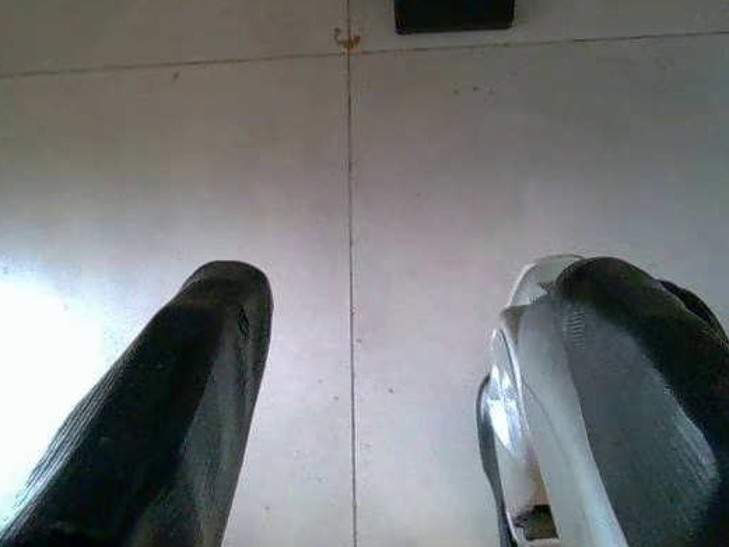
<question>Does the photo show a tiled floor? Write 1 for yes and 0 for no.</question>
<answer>1</answer>
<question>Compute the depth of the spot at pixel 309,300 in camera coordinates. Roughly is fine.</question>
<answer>583 mm</answer>
